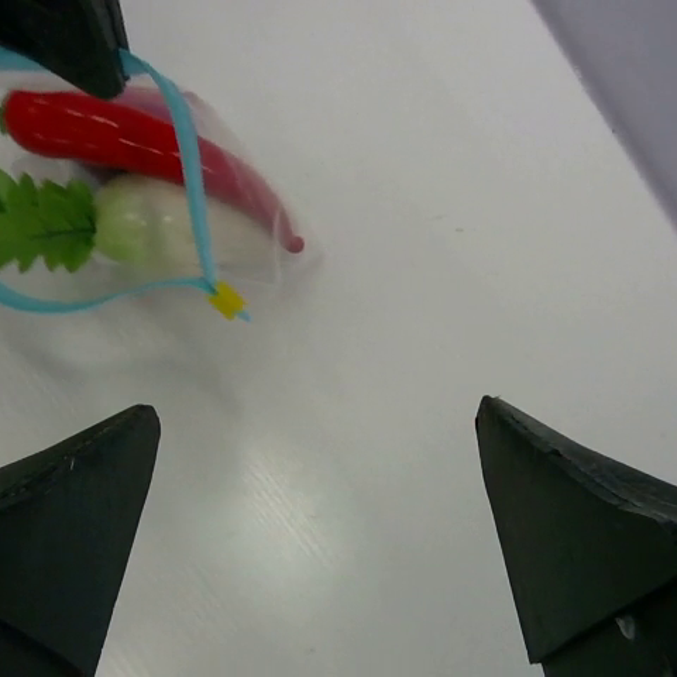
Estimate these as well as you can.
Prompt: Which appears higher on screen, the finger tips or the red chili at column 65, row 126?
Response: the red chili at column 65, row 126

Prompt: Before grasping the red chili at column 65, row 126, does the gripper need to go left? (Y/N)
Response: Y

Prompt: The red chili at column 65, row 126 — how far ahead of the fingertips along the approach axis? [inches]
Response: 6.2 inches

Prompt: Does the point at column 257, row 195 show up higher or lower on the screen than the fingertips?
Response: higher

